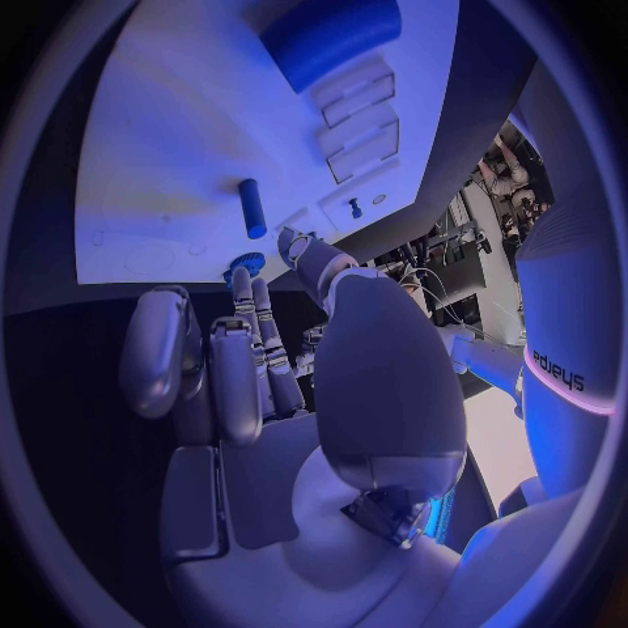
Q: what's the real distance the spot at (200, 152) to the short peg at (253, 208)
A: 53mm
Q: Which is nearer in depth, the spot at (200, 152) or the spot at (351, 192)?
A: the spot at (200, 152)
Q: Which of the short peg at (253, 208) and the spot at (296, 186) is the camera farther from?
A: the spot at (296, 186)
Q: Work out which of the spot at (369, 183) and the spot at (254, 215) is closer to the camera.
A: the spot at (254, 215)
